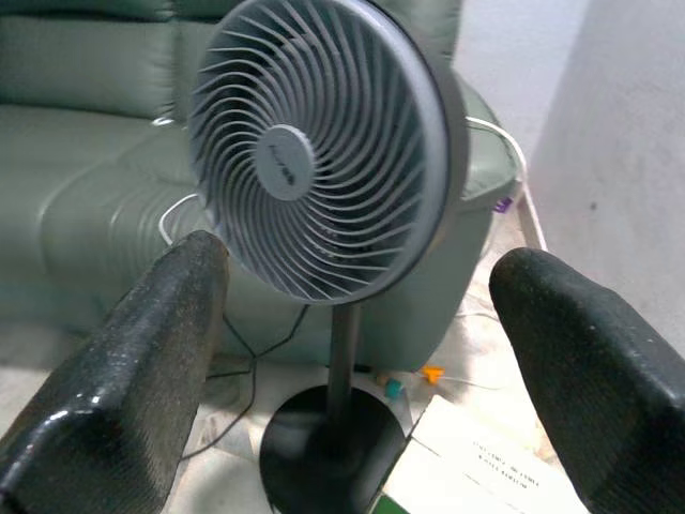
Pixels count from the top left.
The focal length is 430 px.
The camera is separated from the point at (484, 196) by 24.5 in.
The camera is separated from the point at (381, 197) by 12.5 in.
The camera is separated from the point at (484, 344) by 42.5 in.
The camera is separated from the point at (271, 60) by 13.1 in.
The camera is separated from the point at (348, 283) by 13.9 in.
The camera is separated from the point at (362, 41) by 11.5 in.
